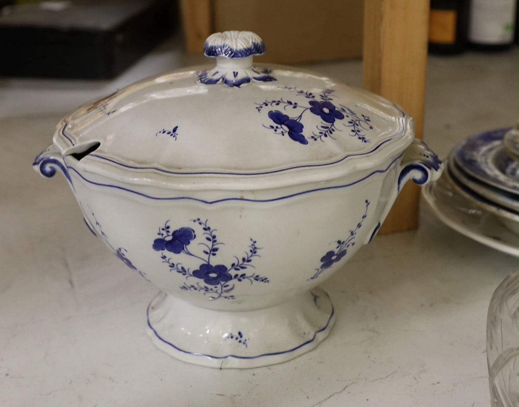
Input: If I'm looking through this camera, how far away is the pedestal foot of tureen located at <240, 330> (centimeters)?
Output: 82.7
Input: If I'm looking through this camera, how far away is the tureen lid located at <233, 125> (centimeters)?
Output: 72.3
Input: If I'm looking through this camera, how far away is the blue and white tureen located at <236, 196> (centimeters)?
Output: 68.5
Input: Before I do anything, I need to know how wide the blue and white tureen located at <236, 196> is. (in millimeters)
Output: 329
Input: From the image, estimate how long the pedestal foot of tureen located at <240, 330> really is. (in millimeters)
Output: 171
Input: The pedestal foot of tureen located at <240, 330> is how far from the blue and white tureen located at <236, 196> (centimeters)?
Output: 18.8
